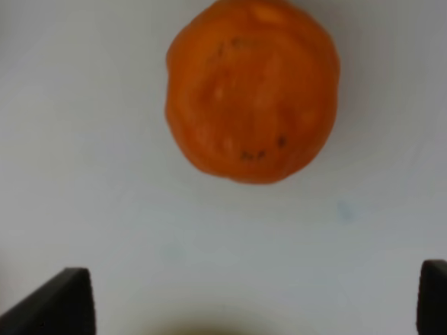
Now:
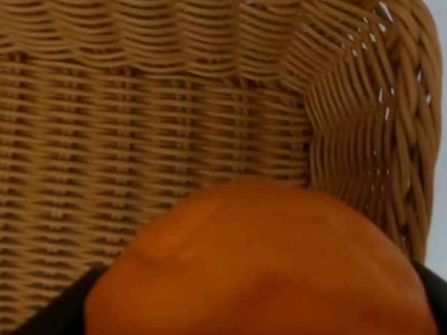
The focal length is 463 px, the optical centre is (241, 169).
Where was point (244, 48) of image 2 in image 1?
out of view
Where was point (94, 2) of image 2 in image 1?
out of view
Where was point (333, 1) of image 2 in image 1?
out of view
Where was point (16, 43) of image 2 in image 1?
out of view
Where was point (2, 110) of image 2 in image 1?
out of view
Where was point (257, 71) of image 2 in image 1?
out of view
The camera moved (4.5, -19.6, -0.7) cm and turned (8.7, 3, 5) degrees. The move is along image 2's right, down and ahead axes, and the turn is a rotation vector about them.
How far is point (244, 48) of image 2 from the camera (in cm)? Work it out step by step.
Match in image 1: out of view, so can't triangulate
Estimated depth ≈ 21.5 cm
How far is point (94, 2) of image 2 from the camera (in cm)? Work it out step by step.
Match in image 1: out of view, so can't triangulate
Estimated depth ≈ 19.9 cm
